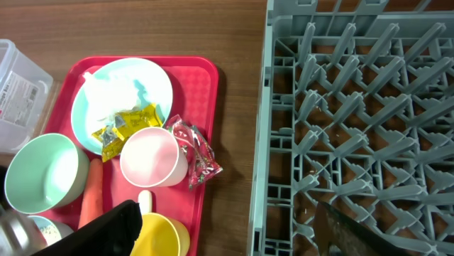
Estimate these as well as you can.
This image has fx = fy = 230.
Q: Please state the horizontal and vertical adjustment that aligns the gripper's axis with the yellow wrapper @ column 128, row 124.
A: 143 millimeters to the left and 65 millimeters down.
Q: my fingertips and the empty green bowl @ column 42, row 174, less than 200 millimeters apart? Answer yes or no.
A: No.
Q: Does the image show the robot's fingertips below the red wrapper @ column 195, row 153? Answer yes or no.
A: Yes.
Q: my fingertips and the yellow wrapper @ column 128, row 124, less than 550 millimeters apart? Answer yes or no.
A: Yes.
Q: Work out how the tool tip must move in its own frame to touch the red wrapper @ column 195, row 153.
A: 43 millimeters to the left, 100 millimeters down and 211 millimeters forward.
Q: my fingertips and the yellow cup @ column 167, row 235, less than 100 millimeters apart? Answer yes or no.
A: No.
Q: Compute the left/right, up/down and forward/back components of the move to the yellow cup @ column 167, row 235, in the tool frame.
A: 82 millimeters to the left, 199 millimeters down and 157 millimeters forward.
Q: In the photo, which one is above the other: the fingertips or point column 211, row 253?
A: The fingertips.
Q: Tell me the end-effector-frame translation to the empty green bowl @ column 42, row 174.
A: 306 millimeters to the left, 159 millimeters down and 240 millimeters forward.
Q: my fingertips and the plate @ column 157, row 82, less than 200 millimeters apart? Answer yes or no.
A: No.
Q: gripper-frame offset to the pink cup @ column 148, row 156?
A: 113 millimeters to the left, 108 millimeters down and 216 millimeters forward.
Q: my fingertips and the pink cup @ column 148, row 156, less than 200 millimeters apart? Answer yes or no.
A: No.
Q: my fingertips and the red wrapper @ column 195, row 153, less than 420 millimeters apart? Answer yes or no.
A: Yes.
